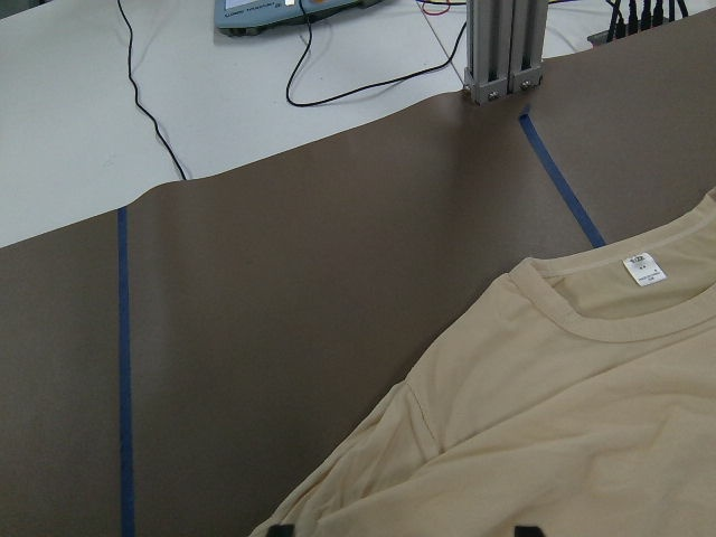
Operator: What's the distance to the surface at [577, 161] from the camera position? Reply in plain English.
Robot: Around 44.6 cm.
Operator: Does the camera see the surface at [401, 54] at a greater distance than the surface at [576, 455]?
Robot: Yes
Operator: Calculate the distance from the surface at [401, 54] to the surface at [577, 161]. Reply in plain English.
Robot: ~36.4 cm
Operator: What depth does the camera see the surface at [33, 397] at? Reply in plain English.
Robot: I'd say 43.4 cm.
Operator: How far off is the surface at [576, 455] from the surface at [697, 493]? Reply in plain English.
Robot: Roughly 7.0 cm.
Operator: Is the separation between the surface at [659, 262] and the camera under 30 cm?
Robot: No
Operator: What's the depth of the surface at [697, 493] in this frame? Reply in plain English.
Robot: 31.0 cm from the camera.
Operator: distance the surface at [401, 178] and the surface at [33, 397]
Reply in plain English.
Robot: approx 36.9 cm
